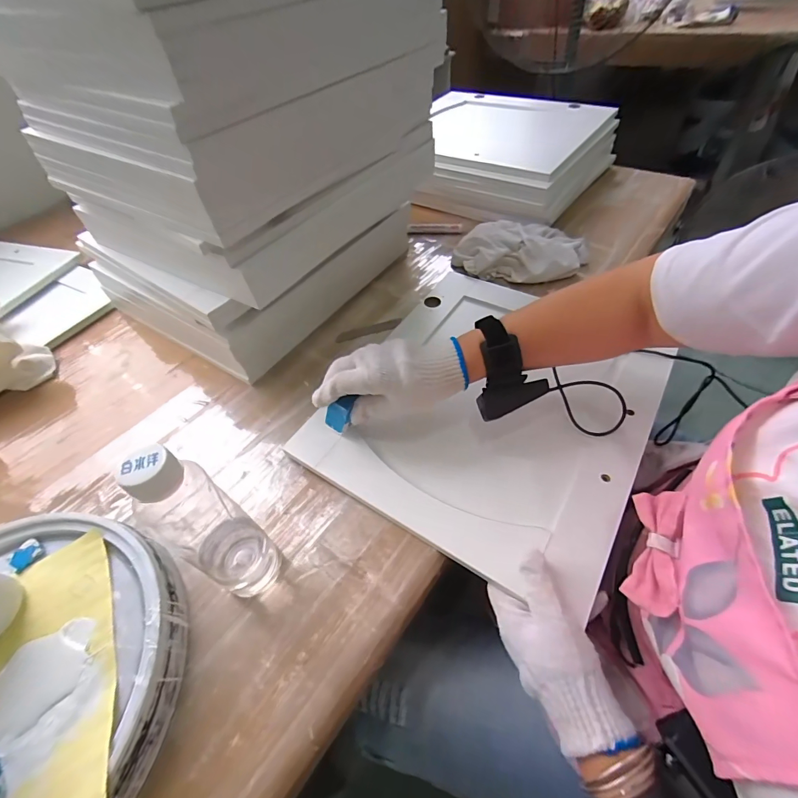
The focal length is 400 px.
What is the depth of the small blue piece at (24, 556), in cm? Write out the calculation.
Edge pixels: (10, 567), (41, 544)
Real size ≈ 3.7 cm
Apparent size = √((41 - 10)² + (567 - 544)²) = 39 px
Depth = focal length × real size / apparent size = 400 × 3.7 / 39 = 37.9 cm
